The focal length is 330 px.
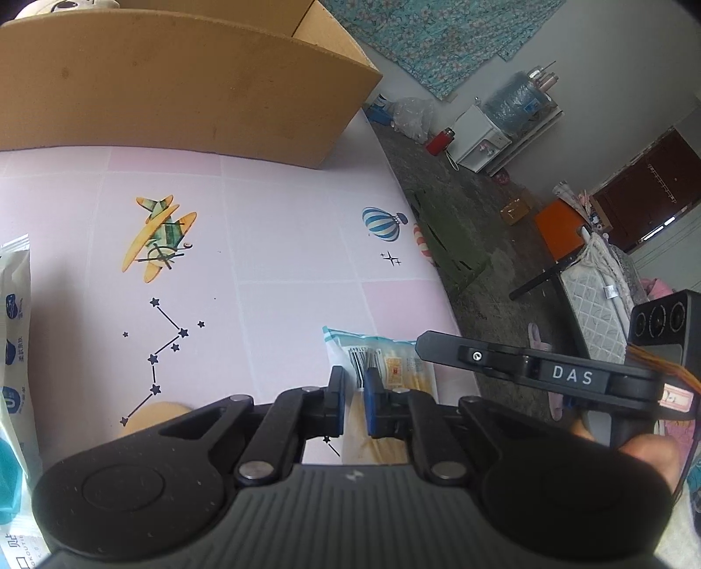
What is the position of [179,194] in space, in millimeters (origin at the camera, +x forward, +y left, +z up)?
(199, 120, 71)

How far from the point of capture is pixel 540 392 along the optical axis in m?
1.241

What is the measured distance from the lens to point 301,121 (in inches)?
9.33

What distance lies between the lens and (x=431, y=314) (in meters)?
0.277

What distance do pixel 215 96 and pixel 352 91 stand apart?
107 millimetres

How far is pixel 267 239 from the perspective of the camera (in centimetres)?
22.2

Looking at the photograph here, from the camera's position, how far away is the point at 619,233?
244.8 centimetres

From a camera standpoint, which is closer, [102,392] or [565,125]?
[102,392]

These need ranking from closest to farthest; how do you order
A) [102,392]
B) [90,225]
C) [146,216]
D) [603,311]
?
[102,392] → [90,225] → [146,216] → [603,311]

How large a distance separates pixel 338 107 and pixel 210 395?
0.753 feet

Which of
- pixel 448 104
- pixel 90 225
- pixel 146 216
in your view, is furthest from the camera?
pixel 448 104

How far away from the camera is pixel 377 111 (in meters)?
1.594

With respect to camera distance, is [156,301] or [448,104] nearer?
[156,301]

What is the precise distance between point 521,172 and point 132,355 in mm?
2814

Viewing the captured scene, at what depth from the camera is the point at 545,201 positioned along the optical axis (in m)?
2.457

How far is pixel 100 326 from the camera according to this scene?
0.136 meters

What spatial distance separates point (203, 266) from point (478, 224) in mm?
1652

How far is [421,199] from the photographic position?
781mm

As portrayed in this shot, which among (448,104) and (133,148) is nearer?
(133,148)

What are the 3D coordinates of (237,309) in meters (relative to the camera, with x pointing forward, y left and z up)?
(0.187, 0.068, -0.008)

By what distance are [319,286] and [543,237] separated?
8.362ft

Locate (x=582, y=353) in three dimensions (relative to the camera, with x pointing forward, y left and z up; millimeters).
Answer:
(1163, -1007, -251)

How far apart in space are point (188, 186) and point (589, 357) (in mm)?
1509
